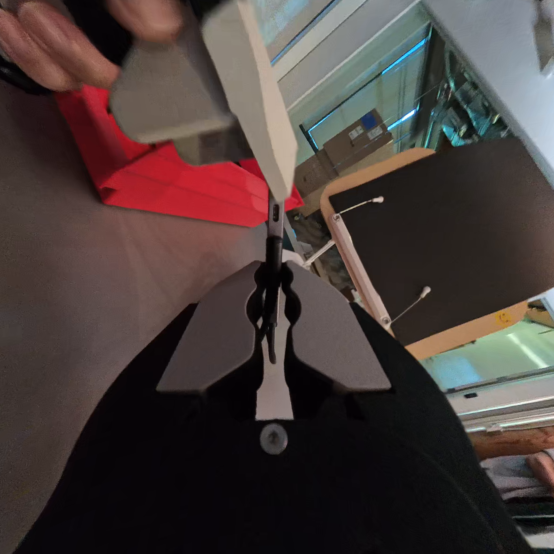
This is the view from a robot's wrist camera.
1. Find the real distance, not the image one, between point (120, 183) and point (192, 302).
The distance is about 11.8 cm.
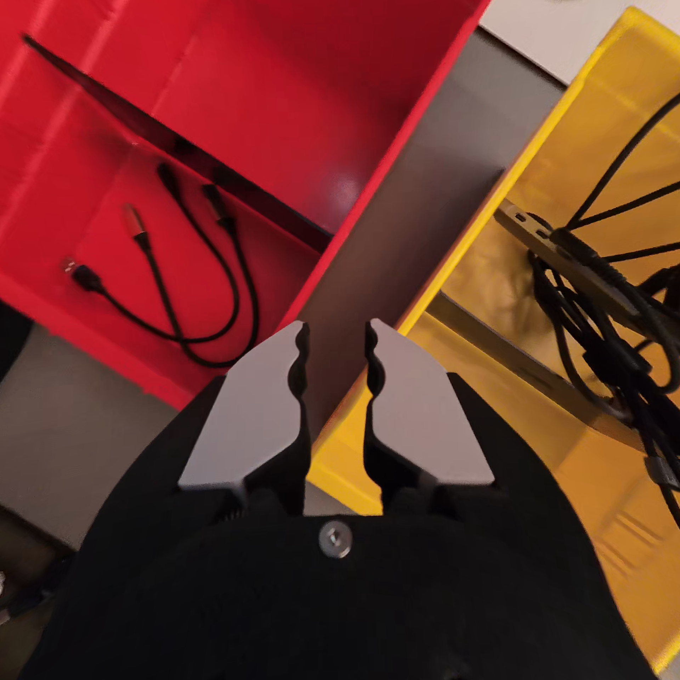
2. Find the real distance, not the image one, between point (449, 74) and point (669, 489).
The distance is about 30.7 cm.
